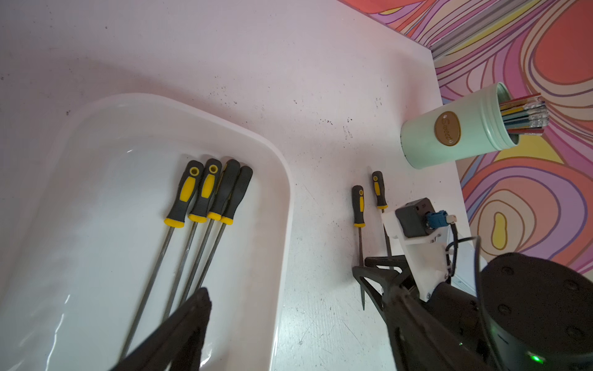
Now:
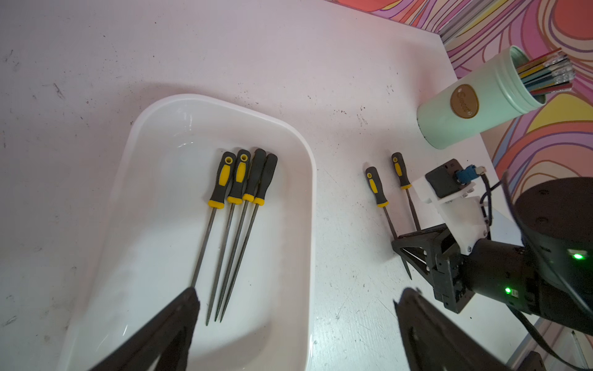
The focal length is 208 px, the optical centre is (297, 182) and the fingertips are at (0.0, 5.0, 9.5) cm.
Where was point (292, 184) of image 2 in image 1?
[266, 201]
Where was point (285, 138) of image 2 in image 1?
[262, 153]
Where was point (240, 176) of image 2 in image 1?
[207, 191]
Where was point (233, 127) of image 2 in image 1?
[203, 134]
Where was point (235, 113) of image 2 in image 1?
[207, 122]
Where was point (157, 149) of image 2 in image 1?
[102, 151]
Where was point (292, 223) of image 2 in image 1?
[262, 245]
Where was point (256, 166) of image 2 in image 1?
[227, 179]
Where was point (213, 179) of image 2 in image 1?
[173, 193]
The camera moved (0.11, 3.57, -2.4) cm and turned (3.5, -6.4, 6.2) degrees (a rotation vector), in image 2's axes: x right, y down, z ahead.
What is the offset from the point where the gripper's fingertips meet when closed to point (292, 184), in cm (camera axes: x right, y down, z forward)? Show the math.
Same point in image 1: (266, 201)
Lens distortion: small
With the camera's turn undone = (266, 201) rotated by (-3.5, 6.4, -6.2) degrees = (292, 216)
Disparity in y = 216 - 184 = 32 px
Pixels from centre = 216 - 182 = 34 px
Depth = (focal length · move down - pixels from centre · move ahead) / disparity = (208 · 3.57 - 34 · (-2.4)) / 32 = (742.56 - (-81.6)) / 32 = 824.16 / 32 = 25.8 cm
Right of the camera = (x - centre x) · depth / focal length = (292 - 297) · 25.8 / 208 = -0.6 cm
Down from the camera = (y - centre y) · depth / focal length = (184 - 182) · 25.8 / 208 = 0.2 cm
From the fingertips = (right, down, depth) - fingertips = (-0.6, 0.2, 25.8) - (0.0, 5.0, 9.5) = (-0.6, -4.8, 16.3) cm
Between the fingers? no
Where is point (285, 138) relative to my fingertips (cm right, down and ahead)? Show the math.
Same point in image 1: (262, 153)
Lens distortion: small
With the camera's turn undone = (262, 153) rotated by (-3.5, 6.4, -6.2) degrees = (283, 169)
Disparity in y = 169 - 138 = 31 px
Pixels from centre = 169 - 182 = -13 px
Depth = (focal length · move down - pixels from centre · move ahead) / disparity = (208 · 3.57 - (-13) · (-2.4)) / 31 = (742.56 - 31.2) / 31 = 711.36 / 31 = 22.9 cm
Right of the camera ≈ -1.4 cm
Down from the camera ≈ -4.6 cm
From the fingertips = (right, down, depth) - fingertips = (-1.4, -4.6, 22.9) - (0.0, 5.0, 9.5) = (-1.4, -9.6, 13.4) cm
Between the fingers? no
